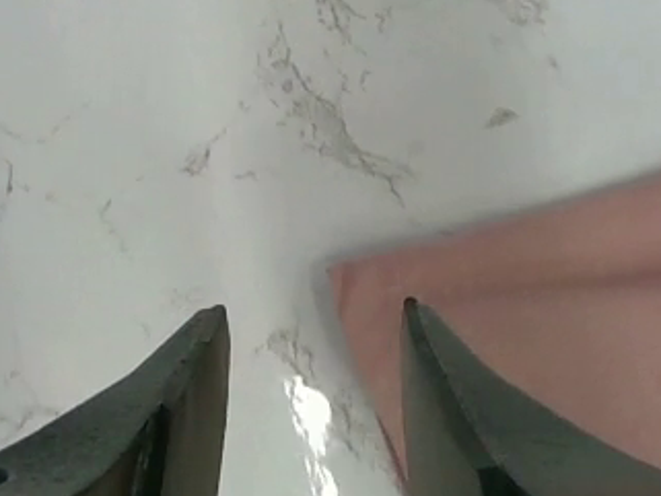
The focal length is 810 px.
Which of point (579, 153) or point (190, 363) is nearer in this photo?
point (190, 363)

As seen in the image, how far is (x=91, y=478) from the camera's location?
73mm

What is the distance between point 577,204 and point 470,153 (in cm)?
4.2

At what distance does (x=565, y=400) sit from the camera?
0.947ft

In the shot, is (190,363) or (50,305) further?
(50,305)

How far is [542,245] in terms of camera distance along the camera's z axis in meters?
0.29

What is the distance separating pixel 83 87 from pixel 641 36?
20.4 cm

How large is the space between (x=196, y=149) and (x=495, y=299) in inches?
4.76

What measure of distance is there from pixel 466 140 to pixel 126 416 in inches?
8.59

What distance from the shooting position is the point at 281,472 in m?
0.29

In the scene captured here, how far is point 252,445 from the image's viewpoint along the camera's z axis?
294 millimetres

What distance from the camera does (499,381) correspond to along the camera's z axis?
10.7 cm

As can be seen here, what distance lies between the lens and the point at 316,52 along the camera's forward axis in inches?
11.52

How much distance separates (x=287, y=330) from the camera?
0.963 feet

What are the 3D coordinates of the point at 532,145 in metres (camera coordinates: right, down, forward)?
(0.072, -0.037, 0.289)

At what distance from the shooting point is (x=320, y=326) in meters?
0.29

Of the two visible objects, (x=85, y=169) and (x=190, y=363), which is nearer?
(x=190, y=363)

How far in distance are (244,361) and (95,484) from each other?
0.22 metres

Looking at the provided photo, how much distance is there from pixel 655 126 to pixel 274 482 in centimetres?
18.7

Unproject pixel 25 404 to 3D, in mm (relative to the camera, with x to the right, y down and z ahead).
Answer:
(-113, 58, 298)

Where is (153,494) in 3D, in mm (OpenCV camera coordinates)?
(-18, 25, 82)
